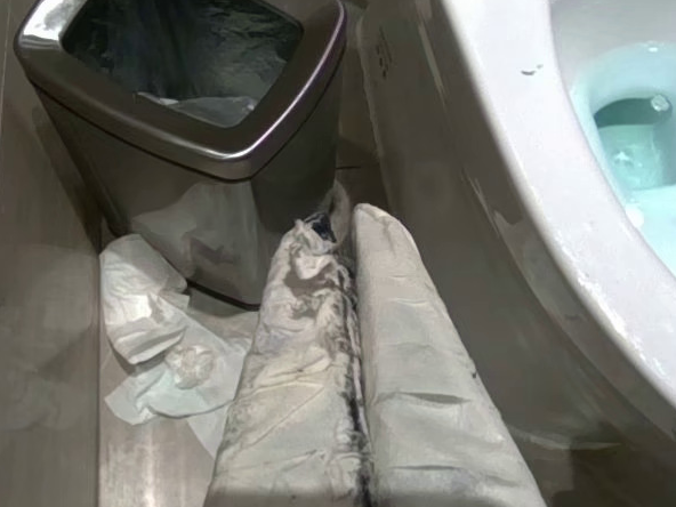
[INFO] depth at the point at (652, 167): 575 mm
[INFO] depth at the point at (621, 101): 615 mm
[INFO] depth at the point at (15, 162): 550 mm
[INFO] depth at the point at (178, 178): 545 mm
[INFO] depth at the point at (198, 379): 707 mm
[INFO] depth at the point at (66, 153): 653 mm
